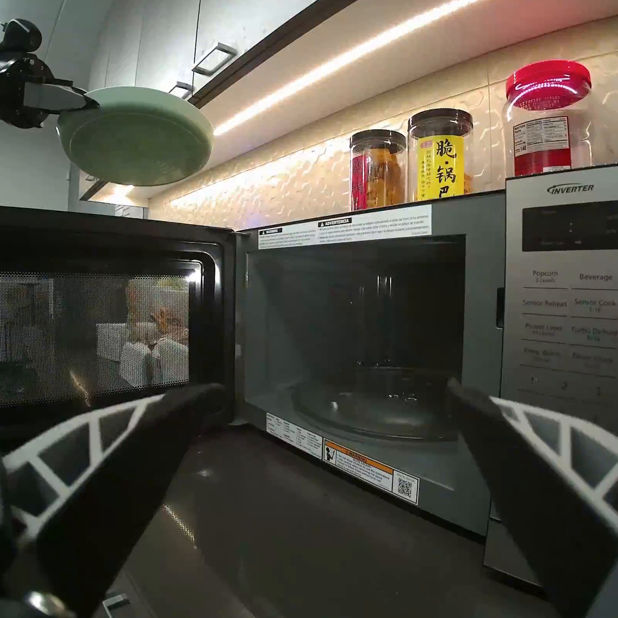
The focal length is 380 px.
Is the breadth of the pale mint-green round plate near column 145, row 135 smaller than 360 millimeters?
Yes.

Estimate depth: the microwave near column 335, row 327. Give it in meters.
I'd estimate 0.713 meters.

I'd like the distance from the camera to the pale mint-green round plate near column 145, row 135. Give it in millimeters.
I'd say 398 millimeters.

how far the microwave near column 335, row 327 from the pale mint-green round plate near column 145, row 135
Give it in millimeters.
That's roughly 451 millimeters.

